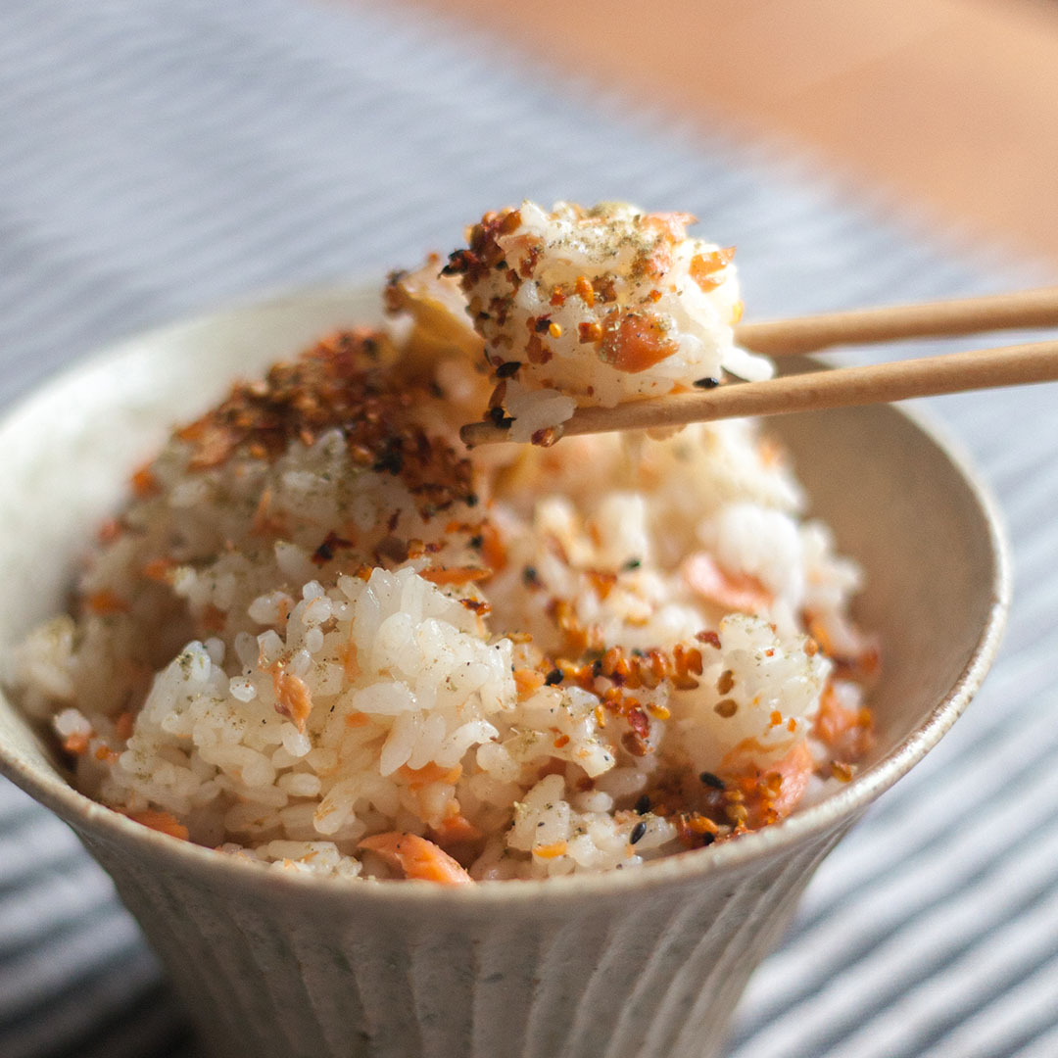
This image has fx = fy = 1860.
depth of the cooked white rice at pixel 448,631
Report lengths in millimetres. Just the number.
228

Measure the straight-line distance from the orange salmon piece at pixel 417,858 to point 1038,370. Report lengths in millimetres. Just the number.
96

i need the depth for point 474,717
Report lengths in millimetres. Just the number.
227

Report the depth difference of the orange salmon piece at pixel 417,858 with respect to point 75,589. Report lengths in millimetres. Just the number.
-53

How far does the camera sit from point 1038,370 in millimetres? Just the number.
229

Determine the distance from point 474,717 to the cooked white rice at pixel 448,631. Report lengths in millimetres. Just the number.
11

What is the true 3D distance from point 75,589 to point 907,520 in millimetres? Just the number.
122

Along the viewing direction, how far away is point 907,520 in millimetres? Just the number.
272

